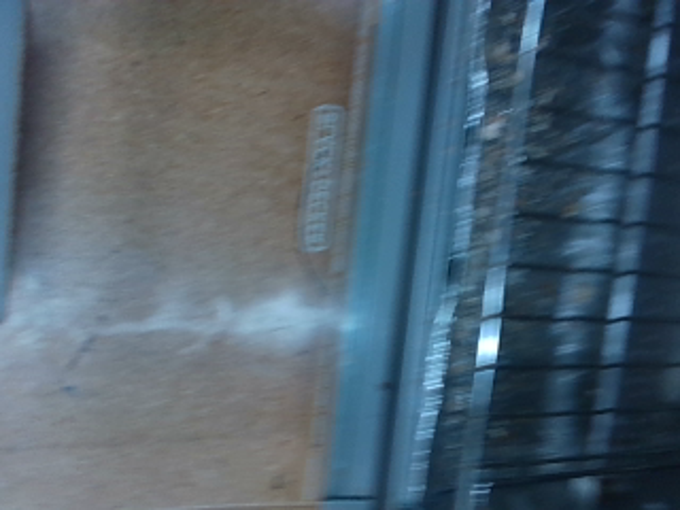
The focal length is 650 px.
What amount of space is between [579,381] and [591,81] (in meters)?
0.149

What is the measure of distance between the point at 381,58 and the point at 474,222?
0.080 m

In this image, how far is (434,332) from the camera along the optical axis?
0.277 metres

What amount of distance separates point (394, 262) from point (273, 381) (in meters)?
0.107

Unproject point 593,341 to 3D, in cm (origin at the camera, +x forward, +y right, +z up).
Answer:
(33.6, 12.5, -4.6)

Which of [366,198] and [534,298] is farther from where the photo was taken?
[534,298]

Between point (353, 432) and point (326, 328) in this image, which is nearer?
point (353, 432)

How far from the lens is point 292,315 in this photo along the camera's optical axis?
34.2 centimetres

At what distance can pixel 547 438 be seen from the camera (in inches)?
12.90

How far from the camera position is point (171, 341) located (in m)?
0.320

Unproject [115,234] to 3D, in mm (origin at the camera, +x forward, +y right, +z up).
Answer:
(304, -109, 8)

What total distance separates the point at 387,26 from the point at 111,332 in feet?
0.617

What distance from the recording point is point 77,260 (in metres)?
0.300

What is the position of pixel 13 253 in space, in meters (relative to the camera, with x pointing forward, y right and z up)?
(0.290, -0.149, -0.001)

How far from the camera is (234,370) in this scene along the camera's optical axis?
1.098 ft

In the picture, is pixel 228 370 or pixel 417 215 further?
pixel 228 370

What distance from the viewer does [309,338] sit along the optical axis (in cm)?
34.8

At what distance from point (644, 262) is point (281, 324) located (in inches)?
7.55

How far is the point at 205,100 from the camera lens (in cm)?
31.2

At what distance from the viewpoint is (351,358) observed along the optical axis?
0.289 m

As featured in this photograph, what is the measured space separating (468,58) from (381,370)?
137 mm
